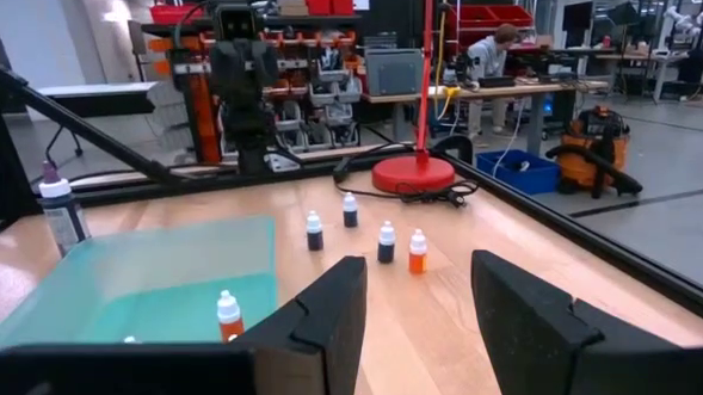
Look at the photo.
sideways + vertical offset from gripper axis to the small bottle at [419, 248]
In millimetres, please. right 28 millimetres and down 138 millimetres
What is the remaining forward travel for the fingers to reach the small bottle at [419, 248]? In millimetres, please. 273 millimetres
